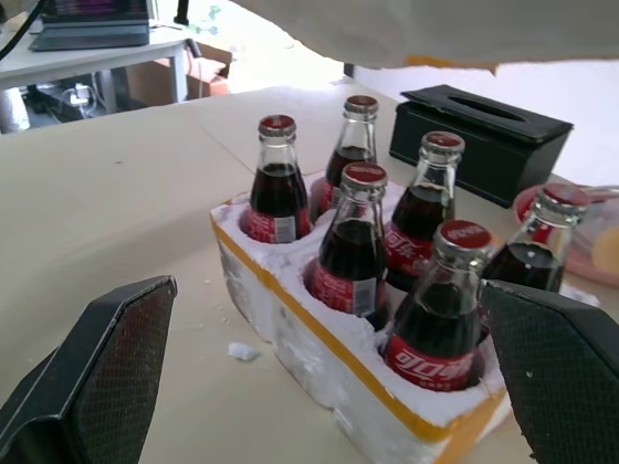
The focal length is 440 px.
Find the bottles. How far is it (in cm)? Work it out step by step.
Pixel: (437, 322)
Edges: (421, 386), (488, 232)
Size in the image = sqrt((488 - 421)^2 + (386 - 232)^2) = 168 px
Real size ≈ 9.5 cm
Distance from the camera = focal length * real size / size in the image = 440 * 9.5 / 168 = 24.9 cm
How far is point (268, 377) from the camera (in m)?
0.363
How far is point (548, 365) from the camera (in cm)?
7.6
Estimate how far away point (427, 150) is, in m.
0.299
